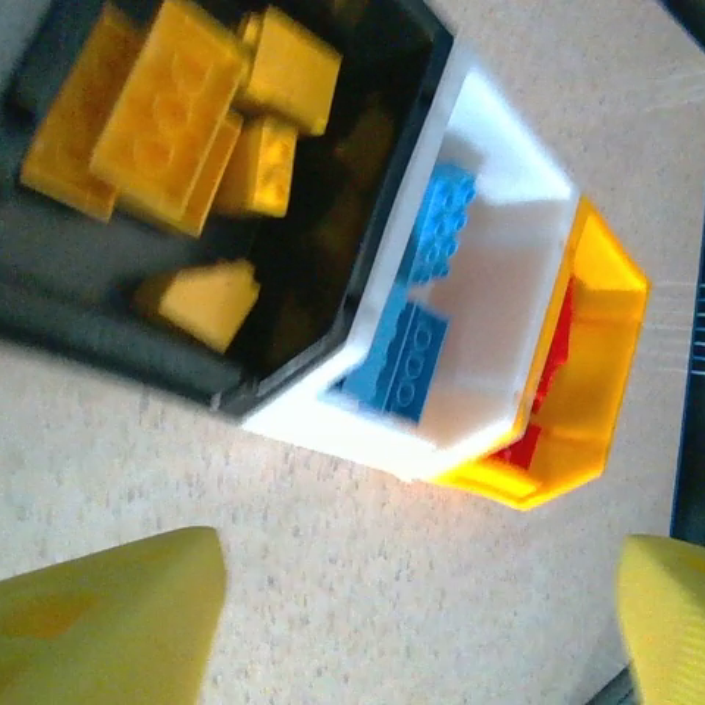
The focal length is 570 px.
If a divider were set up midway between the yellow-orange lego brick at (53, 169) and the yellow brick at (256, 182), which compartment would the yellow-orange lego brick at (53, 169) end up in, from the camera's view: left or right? Left
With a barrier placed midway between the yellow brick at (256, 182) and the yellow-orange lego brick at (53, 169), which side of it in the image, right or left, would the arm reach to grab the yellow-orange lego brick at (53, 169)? Left
